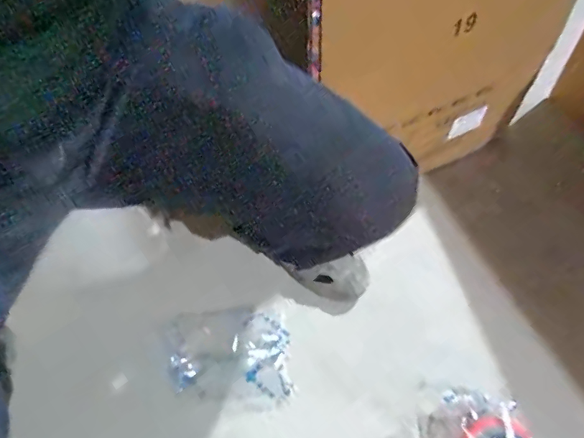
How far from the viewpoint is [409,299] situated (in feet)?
2.40

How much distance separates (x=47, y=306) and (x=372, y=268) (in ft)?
1.66

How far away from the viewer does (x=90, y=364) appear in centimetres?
67.2

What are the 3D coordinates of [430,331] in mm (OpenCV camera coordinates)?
(211, 171, 699)

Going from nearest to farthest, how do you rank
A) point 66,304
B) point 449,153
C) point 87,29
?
point 87,29 → point 66,304 → point 449,153

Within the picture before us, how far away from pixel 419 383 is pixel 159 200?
46.7cm

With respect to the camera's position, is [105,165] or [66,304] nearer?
[105,165]

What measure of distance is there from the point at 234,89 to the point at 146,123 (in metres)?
0.09

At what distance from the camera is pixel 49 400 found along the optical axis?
64.4cm

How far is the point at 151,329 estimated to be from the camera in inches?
27.63

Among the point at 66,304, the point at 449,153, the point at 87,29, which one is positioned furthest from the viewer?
the point at 449,153

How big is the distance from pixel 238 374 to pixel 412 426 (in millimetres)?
258

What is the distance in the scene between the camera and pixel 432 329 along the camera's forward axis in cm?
70.1

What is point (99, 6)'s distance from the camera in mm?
375

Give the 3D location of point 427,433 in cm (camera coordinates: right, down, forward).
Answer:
(18.5, 29.4, 63.0)

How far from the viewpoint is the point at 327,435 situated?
63.8cm

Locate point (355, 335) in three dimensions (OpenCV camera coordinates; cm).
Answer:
(10.0, 18.2, 71.6)

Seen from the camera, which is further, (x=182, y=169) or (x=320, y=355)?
(x=320, y=355)

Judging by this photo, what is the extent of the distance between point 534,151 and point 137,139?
648 millimetres

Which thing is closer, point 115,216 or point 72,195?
point 72,195

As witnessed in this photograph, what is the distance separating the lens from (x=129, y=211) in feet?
2.39

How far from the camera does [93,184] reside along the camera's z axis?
1.367ft

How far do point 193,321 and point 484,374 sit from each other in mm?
434
